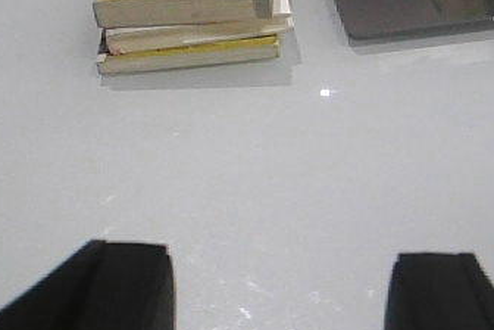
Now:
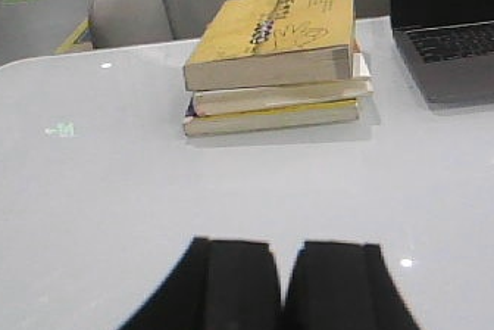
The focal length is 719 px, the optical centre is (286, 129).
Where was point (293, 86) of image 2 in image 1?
[211, 24]
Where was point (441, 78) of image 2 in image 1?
[362, 7]
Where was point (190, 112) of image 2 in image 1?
[103, 49]
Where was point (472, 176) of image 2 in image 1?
[388, 134]
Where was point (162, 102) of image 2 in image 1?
[72, 25]
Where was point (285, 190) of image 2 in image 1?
[206, 149]
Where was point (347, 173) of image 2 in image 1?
[267, 127]
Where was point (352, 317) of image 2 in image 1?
on the gripper
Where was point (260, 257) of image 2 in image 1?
on the gripper
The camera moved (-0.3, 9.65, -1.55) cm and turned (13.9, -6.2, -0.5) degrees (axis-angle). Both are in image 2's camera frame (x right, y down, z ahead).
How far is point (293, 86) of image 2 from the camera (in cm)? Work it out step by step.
In image 1: (211, 24)
Lens distortion: small
Without the rotation = (211, 24) rotated by (-13.9, 6.2, 0.5) degrees = (290, 199)
Disparity in y = 199 - 86 = 113 px
Pixels from centre = 199 - 129 = 70 px
Depth = (focal length × move down - pixels from centre × move ahead) / disparity = (719 × 9.65 - 70 × (-1.55)) / 113 = (6938.35 - (-108.5)) / 113 = 7046.85 / 113 = 62.4 cm
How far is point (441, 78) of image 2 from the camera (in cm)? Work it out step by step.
In image 1: (362, 7)
Lens distortion: small
Without the rotation = (362, 7) rotated by (-13.9, 6.2, 0.5) degrees = (441, 183)
Disparity in y = 183 - 78 = 105 px
Pixels from centre = 183 - 129 = 54 px
Depth = (focal length × move down - pixels from centre × move ahead) / disparity = (719 × 9.65 - 54 × (-1.55)) / 105 = (6938.35 - (-83.7)) / 105 = 7022.05 / 105 = 66.9 cm
